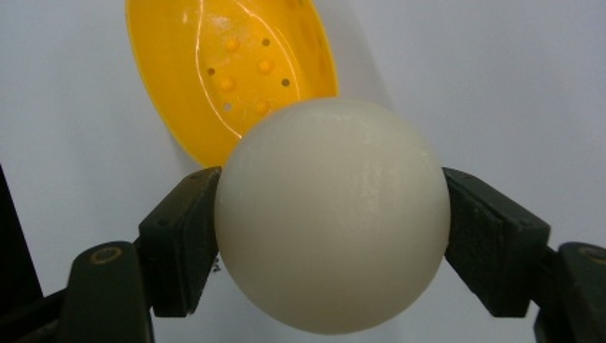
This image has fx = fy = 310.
* **pixel 472,19 depth from viewpoint:** 7 inches
* **depth at pixel 408,312:** 7 inches
* **camera range to pixel 149,265:** 3 inches
* **range pixel 192,292 to pixel 383,55:** 6 inches
